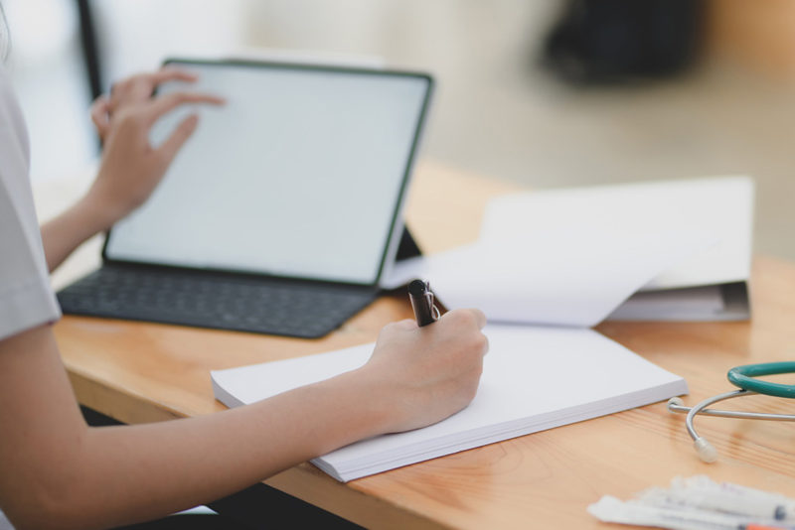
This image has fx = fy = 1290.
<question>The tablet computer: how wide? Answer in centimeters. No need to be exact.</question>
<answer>about 31 cm</answer>
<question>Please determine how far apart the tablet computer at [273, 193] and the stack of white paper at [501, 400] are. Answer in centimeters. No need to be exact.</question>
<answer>about 39 cm</answer>
